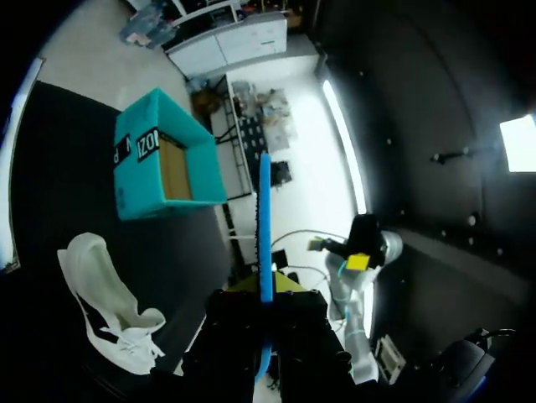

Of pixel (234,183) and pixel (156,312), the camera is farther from pixel (234,183).
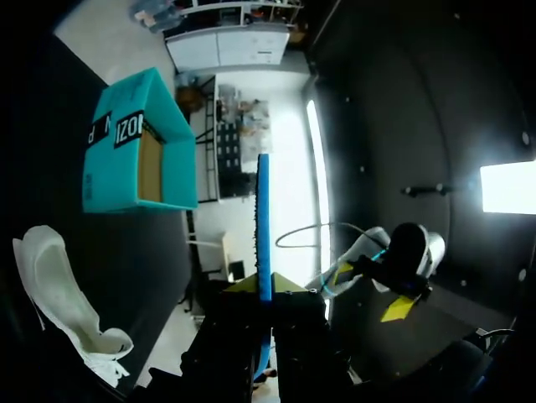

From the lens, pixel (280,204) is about 3.19 meters away.
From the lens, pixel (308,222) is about 3.31 meters away.
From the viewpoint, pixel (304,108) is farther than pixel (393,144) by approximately 1.22 meters.
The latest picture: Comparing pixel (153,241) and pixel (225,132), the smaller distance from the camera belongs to pixel (153,241).
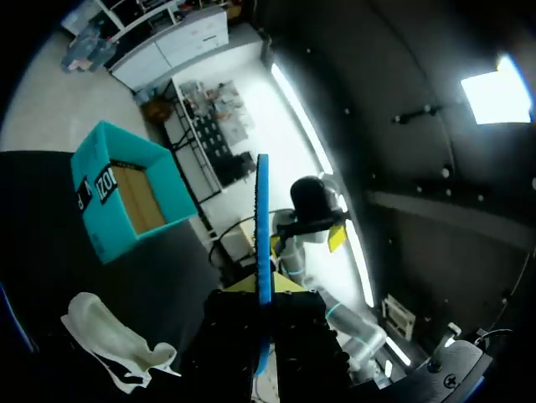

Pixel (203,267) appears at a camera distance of 0.78 meters.
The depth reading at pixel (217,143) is 2.60 meters.
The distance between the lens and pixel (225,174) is 2.70 meters.
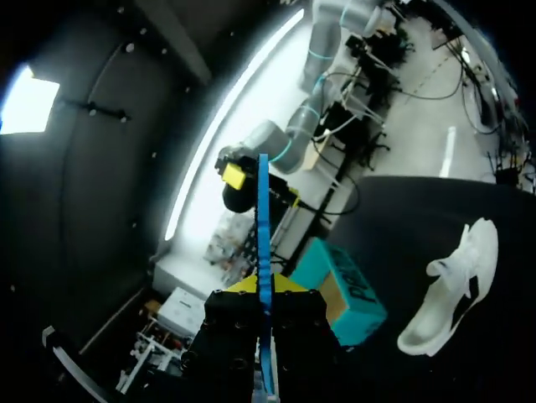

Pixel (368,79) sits 2.30 meters from the camera.
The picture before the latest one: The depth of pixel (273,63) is 2.48 meters.
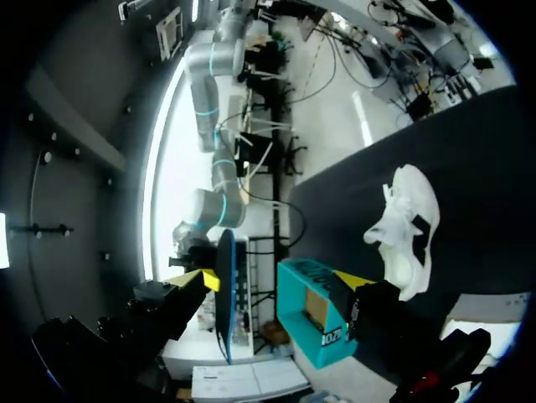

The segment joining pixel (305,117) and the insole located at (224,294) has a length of 2.65 meters.
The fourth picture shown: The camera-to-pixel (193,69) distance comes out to 1.82 meters.
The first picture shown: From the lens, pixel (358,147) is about 2.76 meters away.
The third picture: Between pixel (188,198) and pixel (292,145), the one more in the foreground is pixel (188,198).
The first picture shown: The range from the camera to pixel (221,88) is 2.86 meters.
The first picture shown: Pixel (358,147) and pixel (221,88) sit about 2.86 meters from each other.
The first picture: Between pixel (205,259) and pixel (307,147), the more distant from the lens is pixel (307,147).
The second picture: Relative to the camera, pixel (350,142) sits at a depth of 3.02 meters.
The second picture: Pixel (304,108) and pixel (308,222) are 2.37 meters apart.
